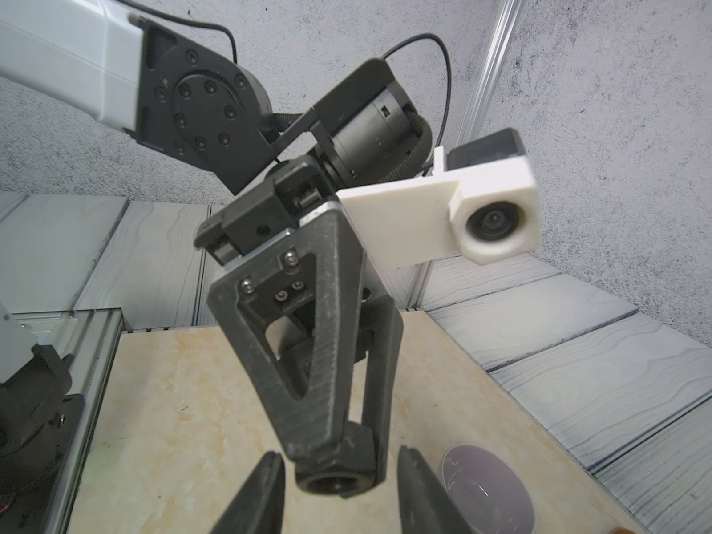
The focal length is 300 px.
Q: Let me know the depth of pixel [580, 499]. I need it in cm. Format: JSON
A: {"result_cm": 44.2}
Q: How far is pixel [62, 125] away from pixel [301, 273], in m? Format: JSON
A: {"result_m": 0.550}
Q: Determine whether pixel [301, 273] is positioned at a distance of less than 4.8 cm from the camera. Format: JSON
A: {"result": false}
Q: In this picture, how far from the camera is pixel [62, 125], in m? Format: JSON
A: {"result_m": 0.429}
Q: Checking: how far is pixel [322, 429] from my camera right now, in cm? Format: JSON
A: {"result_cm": 7.9}
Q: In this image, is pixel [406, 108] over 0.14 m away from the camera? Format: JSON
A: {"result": true}
